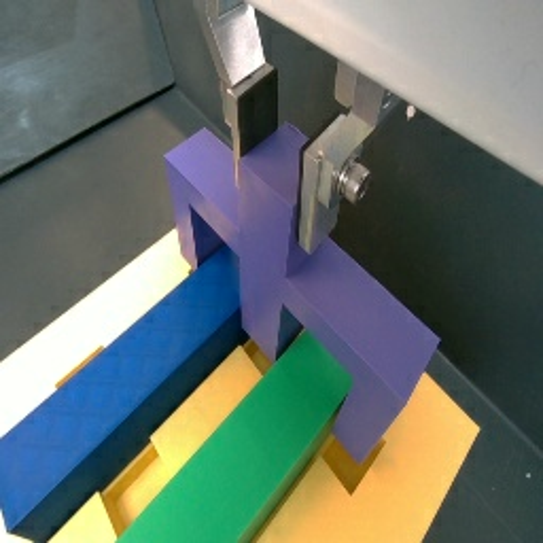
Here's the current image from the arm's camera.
(1) Point to the green bar. (Use "none" if it's out of view.)
Solution: [247, 457]
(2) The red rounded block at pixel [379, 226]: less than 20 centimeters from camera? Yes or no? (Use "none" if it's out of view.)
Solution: none
